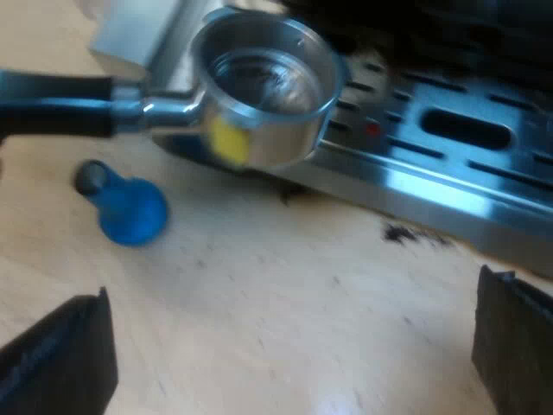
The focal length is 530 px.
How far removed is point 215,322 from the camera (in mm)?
360

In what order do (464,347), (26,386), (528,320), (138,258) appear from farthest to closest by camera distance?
1. (138,258)
2. (464,347)
3. (528,320)
4. (26,386)

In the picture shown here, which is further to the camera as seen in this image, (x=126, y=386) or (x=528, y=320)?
(x=126, y=386)

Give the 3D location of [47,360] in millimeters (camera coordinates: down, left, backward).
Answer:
(21, 34, -77)

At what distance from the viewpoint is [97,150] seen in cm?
42.3

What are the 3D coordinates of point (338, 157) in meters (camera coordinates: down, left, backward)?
(-0.037, -0.034, -0.331)

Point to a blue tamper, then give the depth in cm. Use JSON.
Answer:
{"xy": [130, 212], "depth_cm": 36.4}

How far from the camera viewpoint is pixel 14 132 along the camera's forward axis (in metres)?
0.210

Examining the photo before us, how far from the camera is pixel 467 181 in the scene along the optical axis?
0.312 meters

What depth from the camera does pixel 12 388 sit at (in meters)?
0.070

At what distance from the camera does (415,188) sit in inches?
12.53

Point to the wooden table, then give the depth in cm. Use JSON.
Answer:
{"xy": [259, 294], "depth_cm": 36.3}

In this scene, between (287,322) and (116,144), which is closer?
(287,322)

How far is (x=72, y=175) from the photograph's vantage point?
41.8cm

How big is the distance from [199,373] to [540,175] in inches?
9.59

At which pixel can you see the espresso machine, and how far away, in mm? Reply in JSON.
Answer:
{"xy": [450, 165], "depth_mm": 317}

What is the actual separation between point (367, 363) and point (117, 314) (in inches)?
6.88

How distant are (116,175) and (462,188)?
0.708ft

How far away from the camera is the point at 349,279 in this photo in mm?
359

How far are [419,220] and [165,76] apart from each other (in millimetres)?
200
